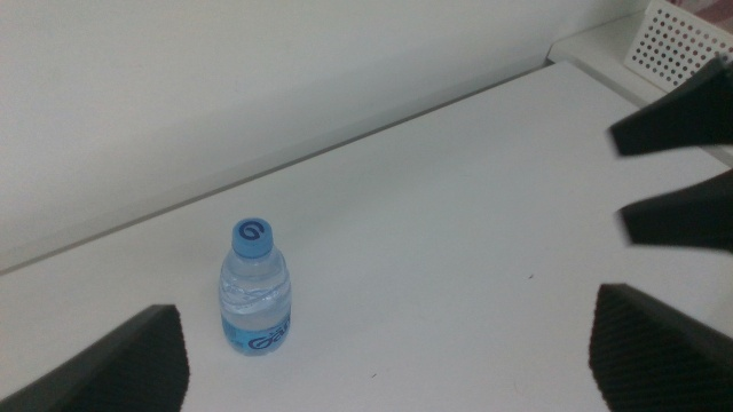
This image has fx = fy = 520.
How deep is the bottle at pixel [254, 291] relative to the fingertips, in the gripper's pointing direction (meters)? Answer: About 0.293 m.
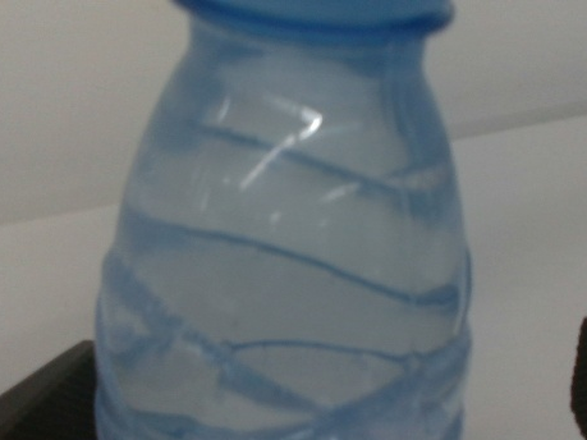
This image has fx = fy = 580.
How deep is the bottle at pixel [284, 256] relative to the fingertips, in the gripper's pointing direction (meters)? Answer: About 0.151 m.
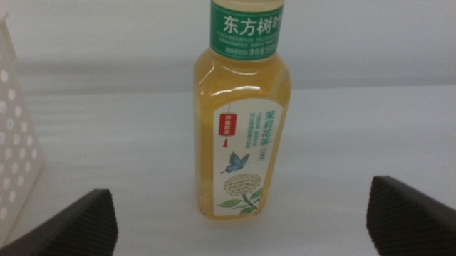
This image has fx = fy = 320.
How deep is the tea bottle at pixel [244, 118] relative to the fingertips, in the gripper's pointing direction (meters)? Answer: About 0.087 m.
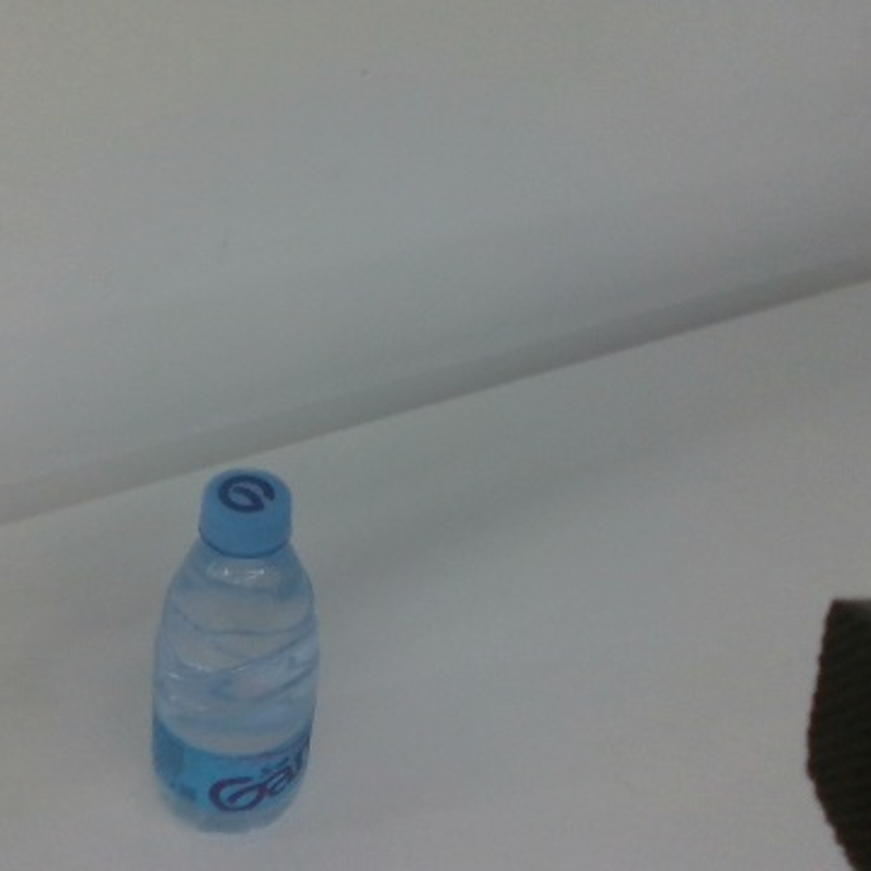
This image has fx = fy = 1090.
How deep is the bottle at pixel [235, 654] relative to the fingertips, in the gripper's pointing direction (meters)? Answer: About 0.241 m.
